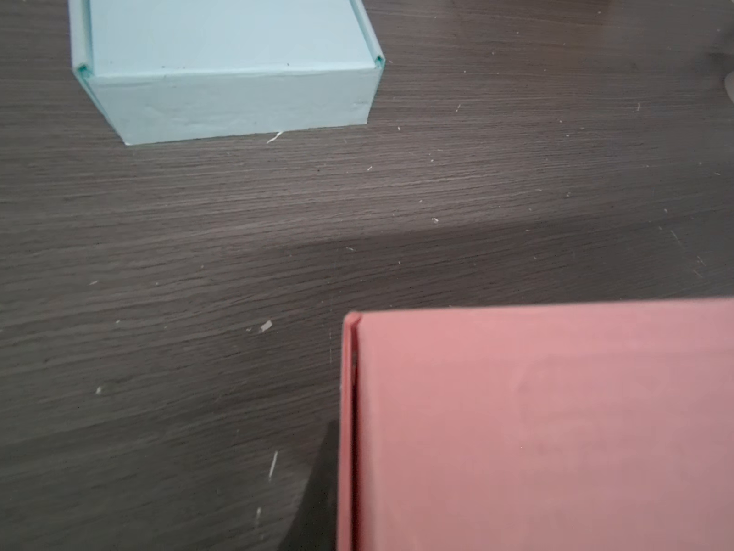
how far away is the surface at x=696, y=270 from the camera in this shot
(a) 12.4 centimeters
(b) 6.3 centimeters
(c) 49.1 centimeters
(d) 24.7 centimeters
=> (d)
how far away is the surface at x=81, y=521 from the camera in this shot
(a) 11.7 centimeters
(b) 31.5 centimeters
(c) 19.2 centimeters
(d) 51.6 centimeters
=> (a)
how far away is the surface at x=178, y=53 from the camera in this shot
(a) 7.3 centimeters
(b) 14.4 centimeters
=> (b)
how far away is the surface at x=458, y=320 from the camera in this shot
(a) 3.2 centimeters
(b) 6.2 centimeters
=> (b)
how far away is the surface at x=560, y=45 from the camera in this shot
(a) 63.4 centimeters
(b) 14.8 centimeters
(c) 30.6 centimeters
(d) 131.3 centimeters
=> (c)
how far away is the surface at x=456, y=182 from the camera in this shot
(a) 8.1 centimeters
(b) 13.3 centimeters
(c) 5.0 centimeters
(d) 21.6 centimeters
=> (d)
